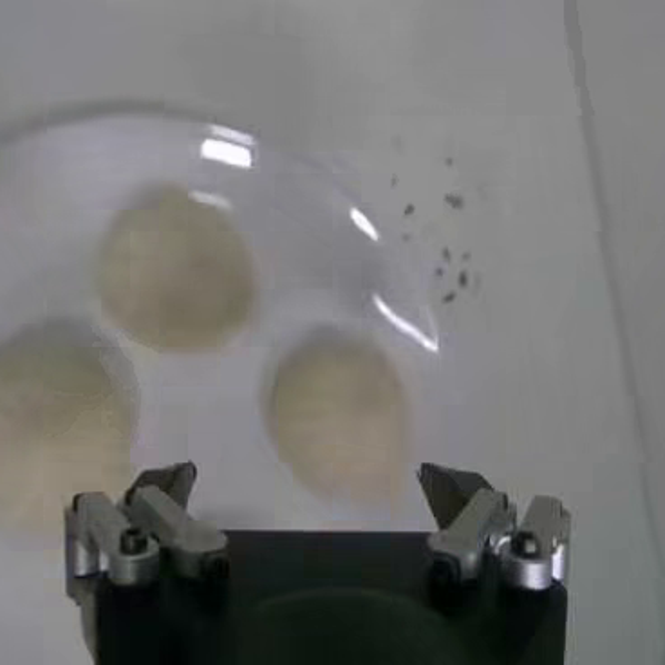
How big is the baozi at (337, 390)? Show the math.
True size ~ 9.9 cm
Endpoints: (337, 327), (337, 499)
Size in pixels = 499 - 327 = 172 px
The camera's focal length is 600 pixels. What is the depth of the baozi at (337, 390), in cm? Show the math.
Depth = focal length * true size / size in pixels = 600 * 9.9 / 172 = 34.5 cm
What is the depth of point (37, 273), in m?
0.29
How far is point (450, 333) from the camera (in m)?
0.40
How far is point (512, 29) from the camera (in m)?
0.47
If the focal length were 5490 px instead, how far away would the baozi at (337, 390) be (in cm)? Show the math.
Depth = focal length * true size / size in pixels = 5490 * 9.9 / 172 = 316.0 cm
